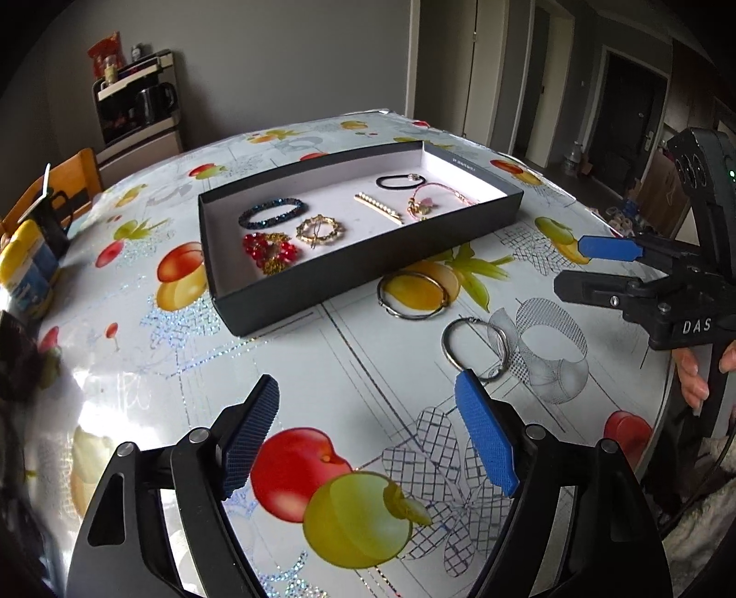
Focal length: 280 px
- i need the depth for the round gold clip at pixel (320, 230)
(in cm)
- 25.2 cm, roughly.
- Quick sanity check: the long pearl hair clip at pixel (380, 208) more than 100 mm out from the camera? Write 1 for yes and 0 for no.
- 1
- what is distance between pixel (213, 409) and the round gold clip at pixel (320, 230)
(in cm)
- Somewhere around 17.7 cm.
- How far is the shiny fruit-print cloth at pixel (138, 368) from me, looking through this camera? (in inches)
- Around 6.2 in.
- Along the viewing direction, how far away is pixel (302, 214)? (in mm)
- It's roughly 273 mm from the lens.
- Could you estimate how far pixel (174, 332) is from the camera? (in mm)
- It's roughly 180 mm from the lens.
